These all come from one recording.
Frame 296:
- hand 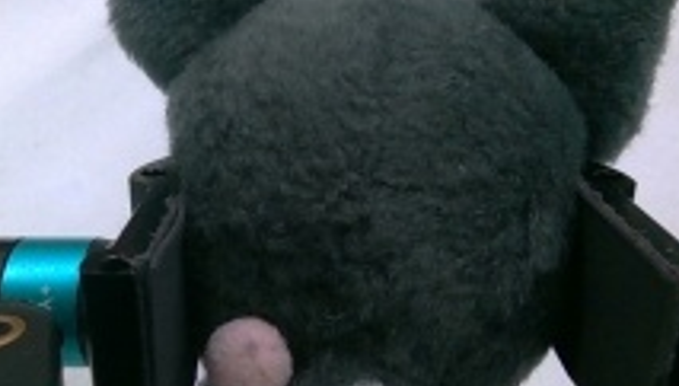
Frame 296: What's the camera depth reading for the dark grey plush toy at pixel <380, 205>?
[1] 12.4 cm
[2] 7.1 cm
[2] 7.1 cm
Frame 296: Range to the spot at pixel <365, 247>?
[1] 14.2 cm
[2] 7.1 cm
[2] 7.1 cm
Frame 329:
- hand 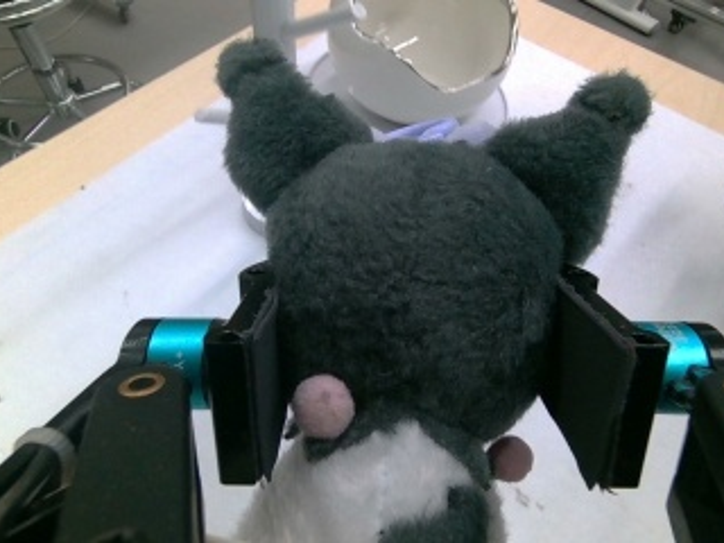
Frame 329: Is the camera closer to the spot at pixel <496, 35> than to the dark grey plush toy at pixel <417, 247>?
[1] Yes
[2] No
[2] No
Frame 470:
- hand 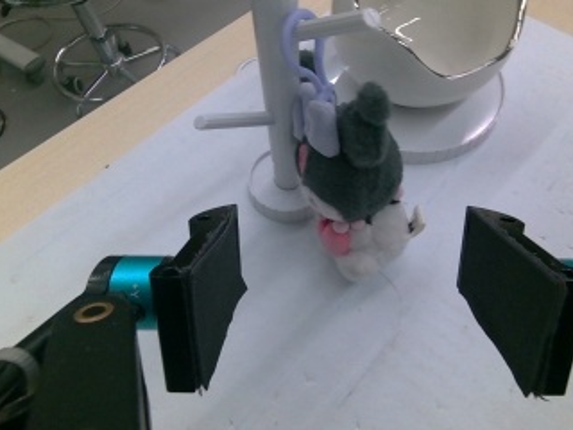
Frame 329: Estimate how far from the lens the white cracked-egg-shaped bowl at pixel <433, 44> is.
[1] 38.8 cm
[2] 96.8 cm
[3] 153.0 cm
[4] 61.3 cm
[1] 38.8 cm
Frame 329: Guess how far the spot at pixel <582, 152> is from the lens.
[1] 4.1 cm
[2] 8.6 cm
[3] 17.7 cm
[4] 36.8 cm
[2] 8.6 cm
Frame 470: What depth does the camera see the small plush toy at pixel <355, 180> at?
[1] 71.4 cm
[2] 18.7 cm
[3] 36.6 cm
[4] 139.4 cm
[2] 18.7 cm
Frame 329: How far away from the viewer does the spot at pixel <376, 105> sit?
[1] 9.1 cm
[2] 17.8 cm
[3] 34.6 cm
[3] 34.6 cm
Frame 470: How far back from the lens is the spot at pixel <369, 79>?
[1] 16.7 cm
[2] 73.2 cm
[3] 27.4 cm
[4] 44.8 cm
[3] 27.4 cm
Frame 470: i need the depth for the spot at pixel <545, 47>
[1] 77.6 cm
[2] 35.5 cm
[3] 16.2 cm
[2] 35.5 cm
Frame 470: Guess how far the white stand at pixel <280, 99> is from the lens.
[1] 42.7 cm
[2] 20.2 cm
[2] 20.2 cm
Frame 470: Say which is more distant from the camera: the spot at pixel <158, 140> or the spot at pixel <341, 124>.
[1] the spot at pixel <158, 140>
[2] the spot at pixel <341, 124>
[1] the spot at pixel <158, 140>
